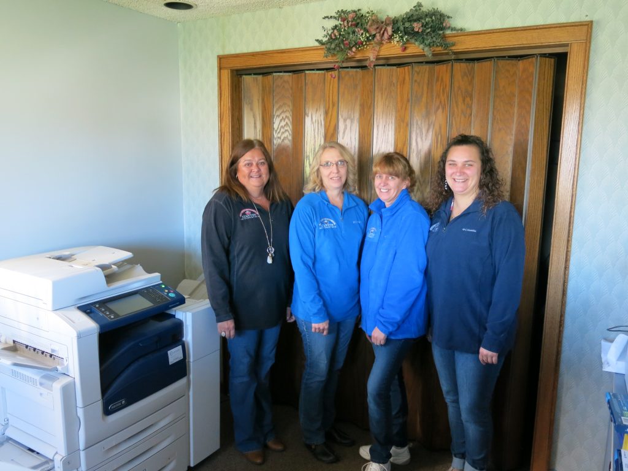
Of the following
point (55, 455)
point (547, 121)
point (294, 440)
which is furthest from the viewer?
point (294, 440)

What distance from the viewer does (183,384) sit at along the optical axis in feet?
6.78

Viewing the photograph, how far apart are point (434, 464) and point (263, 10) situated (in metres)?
2.42

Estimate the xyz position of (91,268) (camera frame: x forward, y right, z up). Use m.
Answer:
(1.79, -0.84, -0.12)

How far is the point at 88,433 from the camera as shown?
1.70 meters

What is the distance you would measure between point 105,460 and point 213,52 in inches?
79.9

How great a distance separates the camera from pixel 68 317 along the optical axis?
166 cm

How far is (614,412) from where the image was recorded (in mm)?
1238

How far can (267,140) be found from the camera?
260 centimetres

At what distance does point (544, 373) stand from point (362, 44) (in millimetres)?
1673

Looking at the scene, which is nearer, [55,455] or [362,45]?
[55,455]

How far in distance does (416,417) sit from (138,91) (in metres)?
2.22

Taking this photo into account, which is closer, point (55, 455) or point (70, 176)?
point (55, 455)

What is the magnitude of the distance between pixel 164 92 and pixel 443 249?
1776 mm

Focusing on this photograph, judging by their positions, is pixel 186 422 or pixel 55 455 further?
pixel 186 422

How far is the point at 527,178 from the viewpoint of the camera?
6.86 feet

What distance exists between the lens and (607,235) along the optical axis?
191 centimetres

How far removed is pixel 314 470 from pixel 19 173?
1.86 meters

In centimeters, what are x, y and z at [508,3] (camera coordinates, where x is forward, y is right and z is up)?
(194, 80, 95)

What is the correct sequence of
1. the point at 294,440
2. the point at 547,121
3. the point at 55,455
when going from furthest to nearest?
the point at 294,440 > the point at 547,121 > the point at 55,455

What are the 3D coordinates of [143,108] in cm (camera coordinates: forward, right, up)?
(251, -90, 67)

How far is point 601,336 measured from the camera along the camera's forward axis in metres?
1.96

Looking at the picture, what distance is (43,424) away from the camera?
1.70m
